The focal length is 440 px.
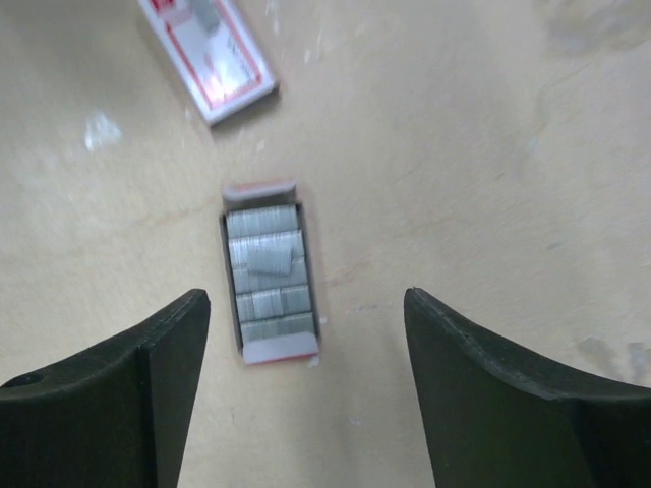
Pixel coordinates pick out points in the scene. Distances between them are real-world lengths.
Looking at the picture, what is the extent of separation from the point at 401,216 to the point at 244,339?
0.320 feet

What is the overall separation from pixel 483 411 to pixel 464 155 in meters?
0.17

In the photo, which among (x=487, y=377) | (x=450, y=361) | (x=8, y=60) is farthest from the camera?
(x=8, y=60)

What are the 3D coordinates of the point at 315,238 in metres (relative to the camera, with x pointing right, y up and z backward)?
(-0.005, 0.003, -0.218)

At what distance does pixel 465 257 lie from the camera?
227 millimetres

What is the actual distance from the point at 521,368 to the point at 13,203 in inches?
8.78

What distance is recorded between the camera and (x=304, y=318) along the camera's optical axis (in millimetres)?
213

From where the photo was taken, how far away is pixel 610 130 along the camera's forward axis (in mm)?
236

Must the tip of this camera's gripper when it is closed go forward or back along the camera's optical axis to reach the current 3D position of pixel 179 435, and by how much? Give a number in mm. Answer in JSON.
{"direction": "back", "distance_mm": 37}

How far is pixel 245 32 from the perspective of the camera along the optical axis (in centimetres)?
19.8

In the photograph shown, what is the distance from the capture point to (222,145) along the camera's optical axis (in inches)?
8.37

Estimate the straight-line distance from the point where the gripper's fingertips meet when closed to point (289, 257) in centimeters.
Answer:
6.2

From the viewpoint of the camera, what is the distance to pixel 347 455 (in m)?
0.22

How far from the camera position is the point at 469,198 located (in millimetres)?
227

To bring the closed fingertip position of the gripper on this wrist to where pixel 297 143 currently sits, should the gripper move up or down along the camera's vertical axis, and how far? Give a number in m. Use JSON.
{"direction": "up", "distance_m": 0.067}

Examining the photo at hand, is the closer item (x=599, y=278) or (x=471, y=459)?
(x=471, y=459)

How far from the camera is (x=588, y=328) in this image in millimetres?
236

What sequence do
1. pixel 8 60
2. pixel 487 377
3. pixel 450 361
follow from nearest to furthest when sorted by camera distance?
pixel 487 377 → pixel 450 361 → pixel 8 60

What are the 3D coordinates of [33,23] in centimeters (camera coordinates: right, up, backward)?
(-13.7, 10.3, -20.2)

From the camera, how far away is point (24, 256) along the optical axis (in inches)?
7.97

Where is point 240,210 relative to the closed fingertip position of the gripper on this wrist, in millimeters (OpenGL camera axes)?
(-34, 34, -64)

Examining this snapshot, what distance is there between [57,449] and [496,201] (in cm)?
21.7

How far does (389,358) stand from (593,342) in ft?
0.36

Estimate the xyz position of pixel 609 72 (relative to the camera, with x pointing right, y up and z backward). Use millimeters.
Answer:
(149, 90, -236)

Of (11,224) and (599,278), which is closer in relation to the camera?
(11,224)

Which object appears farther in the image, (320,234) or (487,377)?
(320,234)
